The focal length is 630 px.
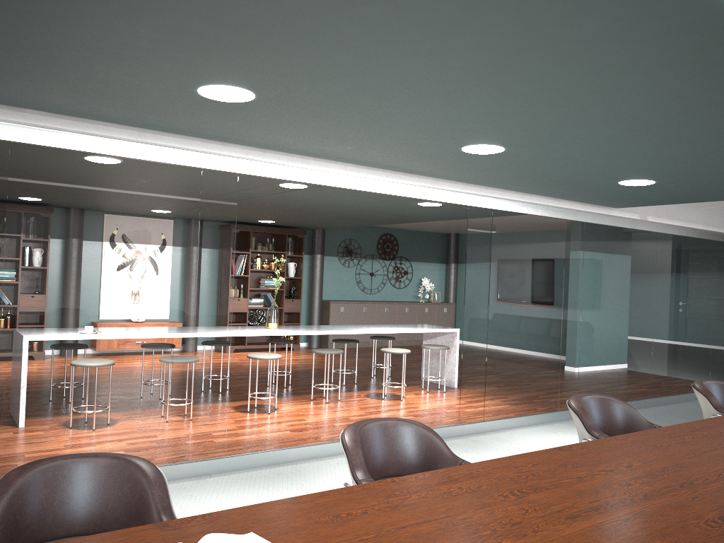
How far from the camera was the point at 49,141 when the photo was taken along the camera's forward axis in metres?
3.31

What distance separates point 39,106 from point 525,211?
3.87m

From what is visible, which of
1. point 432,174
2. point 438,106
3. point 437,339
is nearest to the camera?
point 438,106

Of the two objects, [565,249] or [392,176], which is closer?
[392,176]

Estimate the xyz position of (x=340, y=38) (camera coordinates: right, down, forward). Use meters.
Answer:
(-0.07, -0.76, 2.04)

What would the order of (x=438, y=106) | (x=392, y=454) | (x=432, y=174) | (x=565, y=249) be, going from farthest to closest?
1. (x=565, y=249)
2. (x=432, y=174)
3. (x=438, y=106)
4. (x=392, y=454)

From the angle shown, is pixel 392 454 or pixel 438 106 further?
pixel 438 106

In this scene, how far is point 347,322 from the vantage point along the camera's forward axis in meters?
11.0

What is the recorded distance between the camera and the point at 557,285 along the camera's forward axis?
5.79 meters

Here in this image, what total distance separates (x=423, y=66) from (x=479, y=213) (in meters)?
3.03

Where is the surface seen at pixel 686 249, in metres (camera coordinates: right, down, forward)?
(3.67, -0.25, 7.09)

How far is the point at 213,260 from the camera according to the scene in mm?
3881

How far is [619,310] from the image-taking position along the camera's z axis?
6.37 metres

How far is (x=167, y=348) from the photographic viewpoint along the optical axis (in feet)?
12.2

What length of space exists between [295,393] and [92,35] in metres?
4.97

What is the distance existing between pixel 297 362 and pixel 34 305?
582cm

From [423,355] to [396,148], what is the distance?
14.9 feet

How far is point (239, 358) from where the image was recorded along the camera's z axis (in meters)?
9.06

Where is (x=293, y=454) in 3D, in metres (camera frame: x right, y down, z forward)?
(-0.46, 1.22, 4.20)

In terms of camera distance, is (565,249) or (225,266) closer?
(225,266)

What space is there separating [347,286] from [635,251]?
589cm

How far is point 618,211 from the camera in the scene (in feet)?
20.2

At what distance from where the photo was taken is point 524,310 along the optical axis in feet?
18.1
